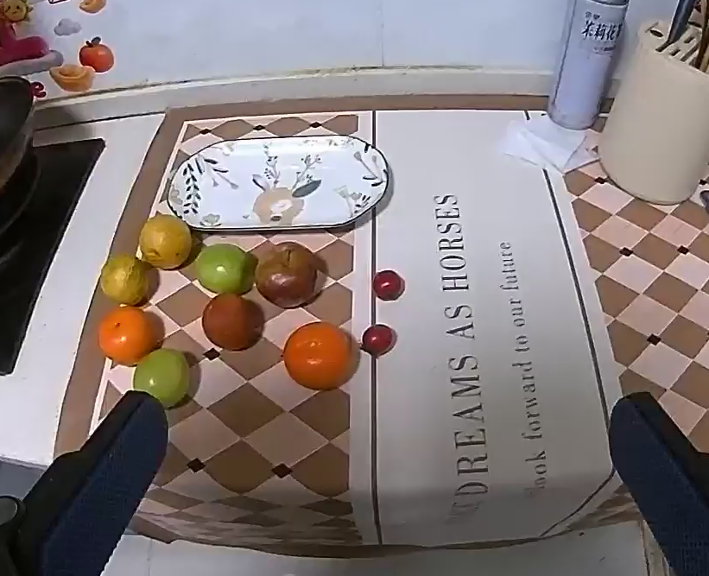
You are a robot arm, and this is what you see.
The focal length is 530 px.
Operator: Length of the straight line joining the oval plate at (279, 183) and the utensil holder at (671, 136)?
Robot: 48.7 centimeters
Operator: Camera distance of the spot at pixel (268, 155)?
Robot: 68.2 centimeters
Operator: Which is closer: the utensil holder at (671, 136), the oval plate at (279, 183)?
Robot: The utensil holder
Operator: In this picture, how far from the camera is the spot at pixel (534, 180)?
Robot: 64.6 centimeters
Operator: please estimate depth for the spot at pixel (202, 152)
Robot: 67.7 centimeters
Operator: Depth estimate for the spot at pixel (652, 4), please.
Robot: 59.5 centimeters
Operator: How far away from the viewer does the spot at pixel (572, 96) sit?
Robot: 65.6 centimeters
